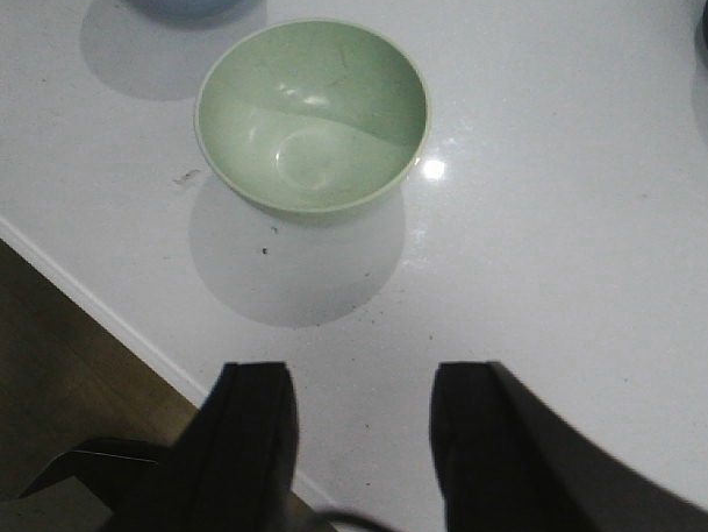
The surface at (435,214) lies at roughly 365mm from the camera.
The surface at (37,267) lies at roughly 349mm from the camera.
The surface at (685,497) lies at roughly 304mm from the camera.
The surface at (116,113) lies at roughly 392mm from the camera.
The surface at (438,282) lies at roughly 348mm from the camera.
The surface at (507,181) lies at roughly 376mm from the camera.
